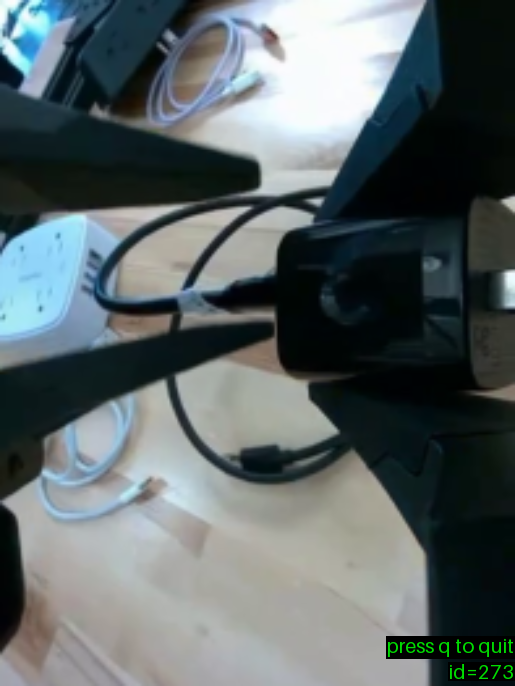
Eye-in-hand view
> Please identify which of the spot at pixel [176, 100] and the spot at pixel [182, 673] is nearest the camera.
It looks like the spot at pixel [182, 673] is nearer.
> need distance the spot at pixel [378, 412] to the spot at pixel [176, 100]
Somewhere around 42.2 cm.
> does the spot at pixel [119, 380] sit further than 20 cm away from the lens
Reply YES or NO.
NO.
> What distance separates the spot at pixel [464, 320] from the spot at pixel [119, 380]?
It comes to 6.2 cm.
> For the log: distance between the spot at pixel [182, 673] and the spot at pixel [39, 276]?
I'd say 28.3 cm.
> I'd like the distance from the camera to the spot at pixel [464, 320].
Close to 6.8 cm.
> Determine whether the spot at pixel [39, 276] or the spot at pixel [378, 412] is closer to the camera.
Closer: the spot at pixel [378, 412]
